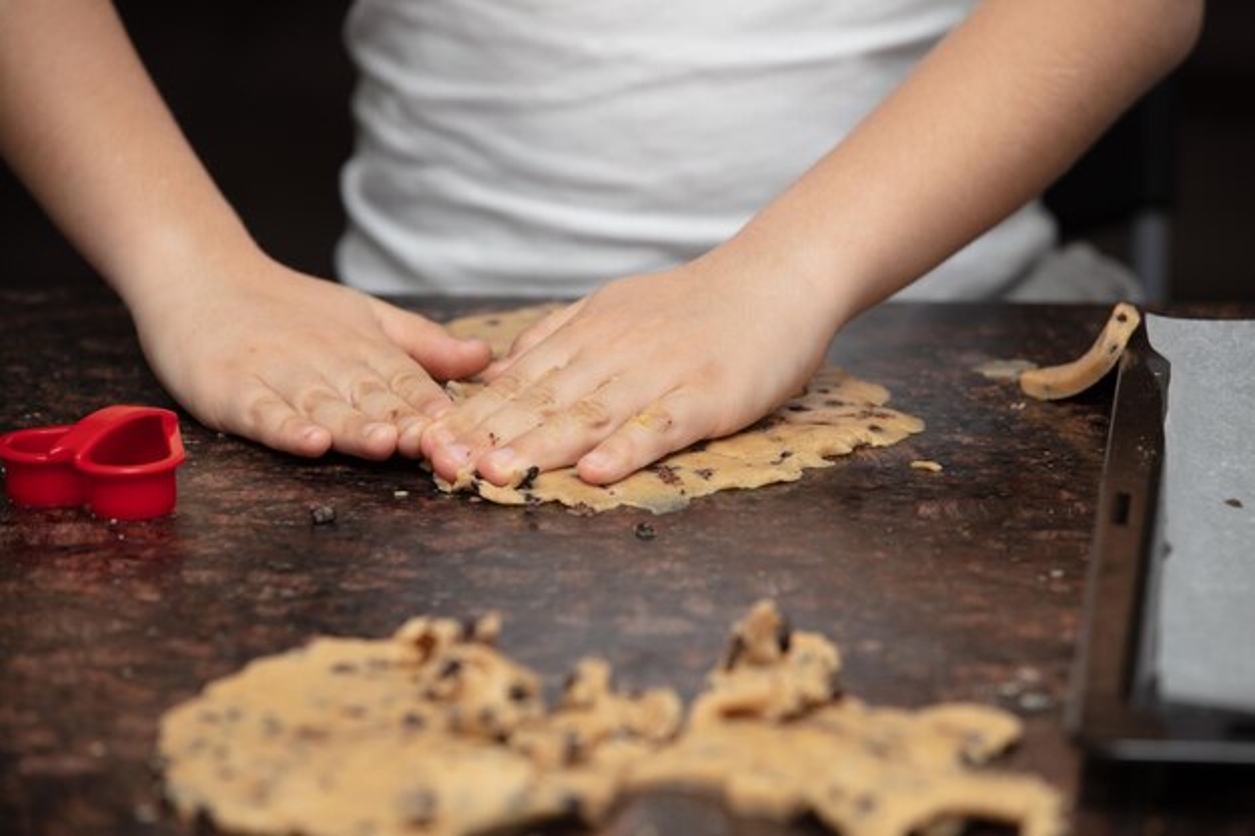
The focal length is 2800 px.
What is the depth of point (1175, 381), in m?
0.996
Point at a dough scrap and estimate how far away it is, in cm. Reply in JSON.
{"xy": [718, 460], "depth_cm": 97.7}
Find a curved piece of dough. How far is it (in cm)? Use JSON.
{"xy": [1087, 361], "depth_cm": 102.7}
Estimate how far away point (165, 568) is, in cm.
87.6
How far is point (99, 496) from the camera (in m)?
0.917
